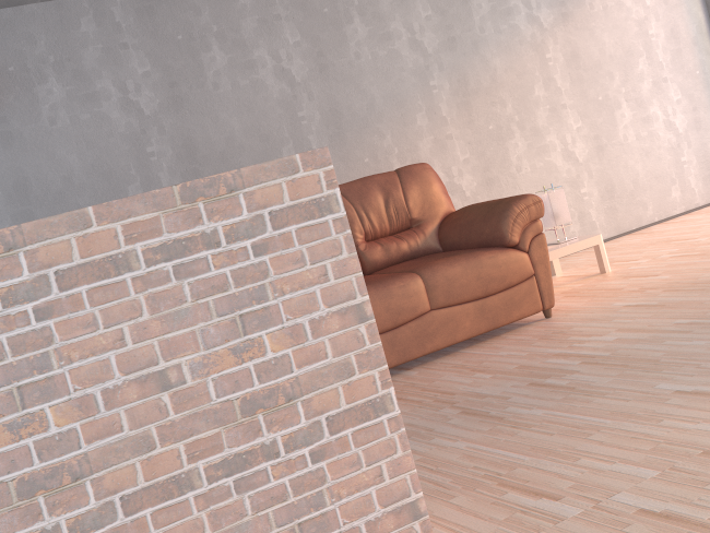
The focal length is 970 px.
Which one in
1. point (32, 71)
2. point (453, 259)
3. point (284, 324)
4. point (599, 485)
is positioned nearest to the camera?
point (284, 324)

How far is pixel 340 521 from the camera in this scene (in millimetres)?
2399

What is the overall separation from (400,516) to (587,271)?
13.4ft

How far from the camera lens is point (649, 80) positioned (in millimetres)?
7699

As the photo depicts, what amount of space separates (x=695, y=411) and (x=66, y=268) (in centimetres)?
194

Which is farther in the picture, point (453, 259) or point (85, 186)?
point (85, 186)

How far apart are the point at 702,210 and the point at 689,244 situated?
5.45 feet

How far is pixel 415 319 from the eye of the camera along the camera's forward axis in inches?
185

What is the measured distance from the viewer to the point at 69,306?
2.14 meters

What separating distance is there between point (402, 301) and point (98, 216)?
2.62 metres

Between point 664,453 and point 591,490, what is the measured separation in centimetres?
27

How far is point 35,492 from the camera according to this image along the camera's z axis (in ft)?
6.86

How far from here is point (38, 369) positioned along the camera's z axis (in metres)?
2.10

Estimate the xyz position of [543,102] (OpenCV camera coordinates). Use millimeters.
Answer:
(1407, -1230, 7240)

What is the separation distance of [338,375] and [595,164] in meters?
5.46

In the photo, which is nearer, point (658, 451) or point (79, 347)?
point (79, 347)

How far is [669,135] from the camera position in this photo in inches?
305

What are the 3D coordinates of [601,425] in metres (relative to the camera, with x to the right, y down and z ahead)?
(0.78, 0.50, 3.11)

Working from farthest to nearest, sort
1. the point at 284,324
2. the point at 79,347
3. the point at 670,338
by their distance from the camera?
the point at 670,338 → the point at 284,324 → the point at 79,347

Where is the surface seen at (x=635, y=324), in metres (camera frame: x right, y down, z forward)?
(1.26, 0.26, 4.38)

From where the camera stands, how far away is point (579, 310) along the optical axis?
16.6ft

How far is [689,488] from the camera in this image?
8.00 ft

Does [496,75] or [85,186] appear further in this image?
[496,75]
